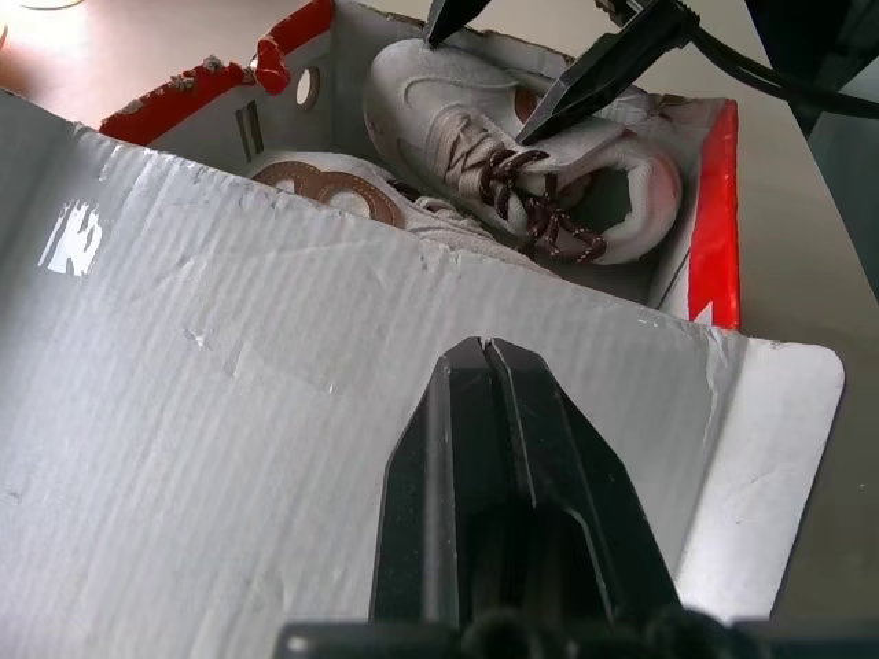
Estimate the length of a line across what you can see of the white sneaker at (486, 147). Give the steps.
Physical size ≈ 13.8 cm
Edge pixels: (365, 90), (666, 232)
Size in pixels = sqrt((666 - 365)^2 + (232 - 90)^2) = 333 px
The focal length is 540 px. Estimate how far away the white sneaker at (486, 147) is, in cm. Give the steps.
Distance from the camera = focal length * physical size / size in pixels = 540 * 13.8 / 333 = 22.4 cm
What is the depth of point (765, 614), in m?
0.09
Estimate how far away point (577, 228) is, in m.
0.21
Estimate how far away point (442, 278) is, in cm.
12.2
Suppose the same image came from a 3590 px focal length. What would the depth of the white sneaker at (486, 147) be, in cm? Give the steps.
Distance from the camera = focal length * physical size / size in pixels = 3590 * 13.8 / 333 = 148.8 cm
